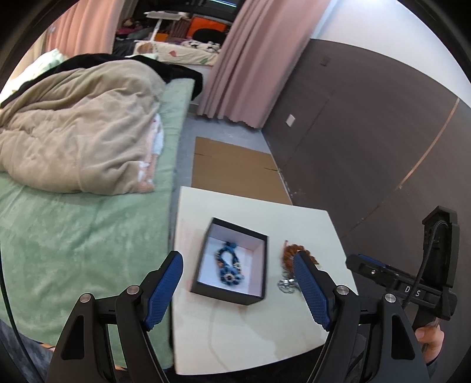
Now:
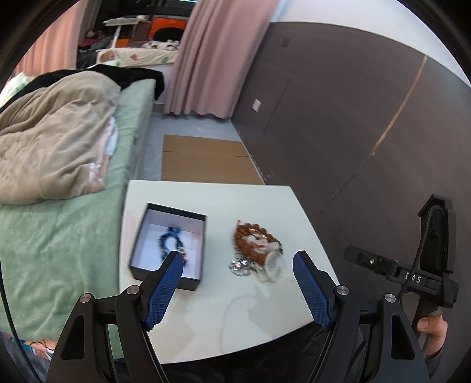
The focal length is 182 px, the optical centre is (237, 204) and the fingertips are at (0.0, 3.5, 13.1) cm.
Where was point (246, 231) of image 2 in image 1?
[294, 251]
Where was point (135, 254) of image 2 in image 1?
[199, 268]
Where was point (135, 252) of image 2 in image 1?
[200, 266]
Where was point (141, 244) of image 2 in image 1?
[201, 258]
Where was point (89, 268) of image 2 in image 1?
[138, 277]
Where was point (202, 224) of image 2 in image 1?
[262, 244]
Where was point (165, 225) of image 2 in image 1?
[223, 239]
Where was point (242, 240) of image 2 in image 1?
[291, 260]
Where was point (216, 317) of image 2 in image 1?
[267, 331]
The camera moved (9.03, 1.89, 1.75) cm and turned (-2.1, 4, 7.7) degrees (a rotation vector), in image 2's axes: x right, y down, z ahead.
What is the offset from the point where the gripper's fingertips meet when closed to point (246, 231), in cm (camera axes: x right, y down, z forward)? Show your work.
Same point in image 1: (294, 251)
Lens distortion: too large to triangulate
Depth ≈ 35.8 cm
Right of the camera ≈ 1.9 cm
Down from the camera ≈ 5.2 cm
Offset = (right, down, depth) - fingertips = (1.9, 5.2, 35.8) - (0.0, 3.5, 13.1) = (1.9, 1.7, 22.7) cm
Would closing now pinch that exact spot? no
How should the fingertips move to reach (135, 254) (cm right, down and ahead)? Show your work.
Same point in image 1: (199, 268)
Lens distortion: too large to triangulate
Depth ≈ 22.7 cm
Right of the camera ≈ -14.8 cm
Down from the camera ≈ 7.2 cm
Offset = (right, down, depth) - fingertips = (-14.8, 7.2, 22.7) - (0.0, 3.5, 13.1) = (-14.8, 3.7, 9.6) cm
Would closing now pinch that exact spot? no
